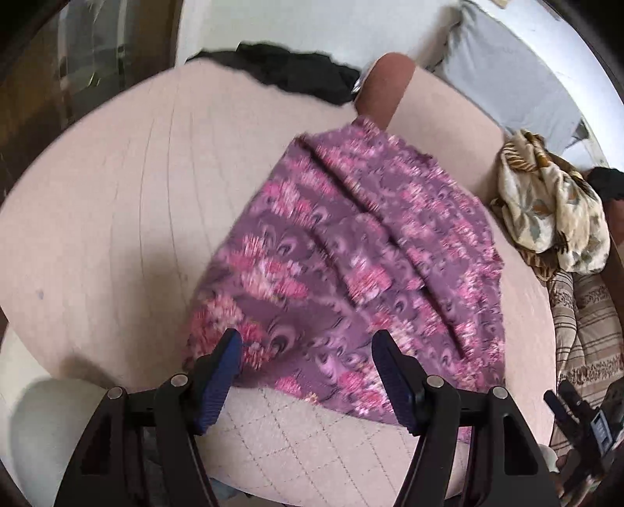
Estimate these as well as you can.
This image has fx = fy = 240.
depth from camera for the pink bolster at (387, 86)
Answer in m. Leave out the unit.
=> 0.463
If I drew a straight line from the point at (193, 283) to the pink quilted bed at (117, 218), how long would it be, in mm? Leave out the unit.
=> 130
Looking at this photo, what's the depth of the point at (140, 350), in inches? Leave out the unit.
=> 6.0
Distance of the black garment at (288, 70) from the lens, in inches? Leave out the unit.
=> 16.2
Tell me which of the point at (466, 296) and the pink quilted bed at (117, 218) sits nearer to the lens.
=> pink quilted bed at (117, 218)
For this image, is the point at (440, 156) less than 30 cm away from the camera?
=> Nope.
